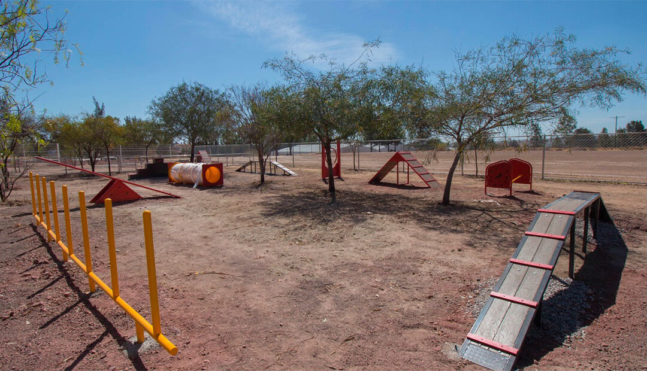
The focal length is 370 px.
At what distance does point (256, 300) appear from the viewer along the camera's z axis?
13.2 ft

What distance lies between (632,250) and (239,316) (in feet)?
19.4

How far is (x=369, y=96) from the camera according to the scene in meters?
10.8

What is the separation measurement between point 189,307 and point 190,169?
12083mm

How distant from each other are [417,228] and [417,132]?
3437 millimetres

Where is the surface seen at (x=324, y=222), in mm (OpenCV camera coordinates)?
(32, 797, 7953)

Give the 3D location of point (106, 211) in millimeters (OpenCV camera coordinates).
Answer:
(-2005, 241, 3459)

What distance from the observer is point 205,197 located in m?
11.8

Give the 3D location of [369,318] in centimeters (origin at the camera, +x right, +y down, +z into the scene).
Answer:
(45, 128, 362)

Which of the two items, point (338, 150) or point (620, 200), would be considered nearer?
point (620, 200)

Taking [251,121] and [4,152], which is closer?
[4,152]

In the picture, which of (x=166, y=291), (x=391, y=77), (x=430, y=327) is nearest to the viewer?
(x=430, y=327)

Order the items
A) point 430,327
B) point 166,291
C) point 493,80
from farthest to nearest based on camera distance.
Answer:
point 493,80, point 166,291, point 430,327

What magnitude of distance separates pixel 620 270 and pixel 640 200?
6535 mm

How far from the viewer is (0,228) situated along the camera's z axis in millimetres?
7336

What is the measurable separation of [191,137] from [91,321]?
19.4m

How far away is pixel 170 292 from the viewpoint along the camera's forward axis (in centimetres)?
423

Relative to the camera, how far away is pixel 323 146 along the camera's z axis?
14.6m

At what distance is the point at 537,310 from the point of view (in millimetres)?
3455

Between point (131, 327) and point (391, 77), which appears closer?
point (131, 327)

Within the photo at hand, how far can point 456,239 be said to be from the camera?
21.3 ft

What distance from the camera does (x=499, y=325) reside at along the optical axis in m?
3.19

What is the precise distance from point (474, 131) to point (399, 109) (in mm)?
2254
